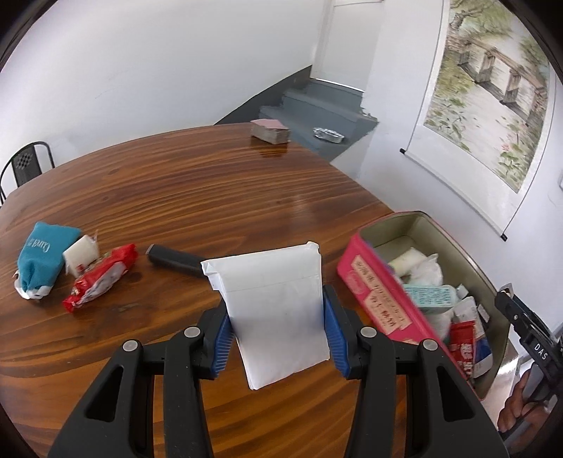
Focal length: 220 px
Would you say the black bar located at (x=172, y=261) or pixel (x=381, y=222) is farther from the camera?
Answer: pixel (x=381, y=222)
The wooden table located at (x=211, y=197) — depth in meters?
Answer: 0.328
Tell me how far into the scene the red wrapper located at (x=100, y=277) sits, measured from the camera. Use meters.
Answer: 0.168
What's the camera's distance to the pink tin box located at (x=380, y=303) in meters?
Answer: 0.197
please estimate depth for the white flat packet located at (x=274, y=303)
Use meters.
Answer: 0.098
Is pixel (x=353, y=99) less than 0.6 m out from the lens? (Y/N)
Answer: N
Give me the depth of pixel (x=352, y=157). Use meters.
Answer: 1.332
